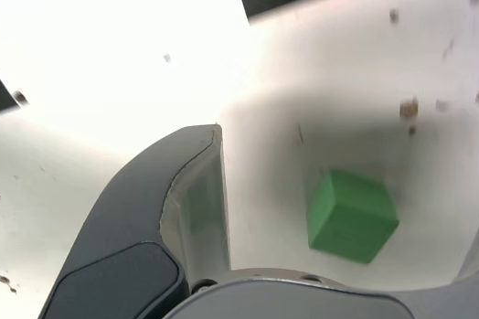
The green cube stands 0.04 m high.
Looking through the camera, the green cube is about 0.21 m away.
